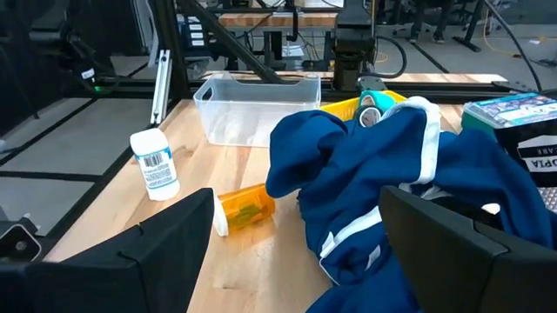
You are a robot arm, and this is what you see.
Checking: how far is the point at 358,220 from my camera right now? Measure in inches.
8.3
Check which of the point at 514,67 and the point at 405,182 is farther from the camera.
point at 514,67
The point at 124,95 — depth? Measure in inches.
25.3
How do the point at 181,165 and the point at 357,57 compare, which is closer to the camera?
point at 181,165
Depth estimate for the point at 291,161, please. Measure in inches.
9.2
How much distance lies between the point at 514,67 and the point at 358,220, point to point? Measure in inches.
152.9
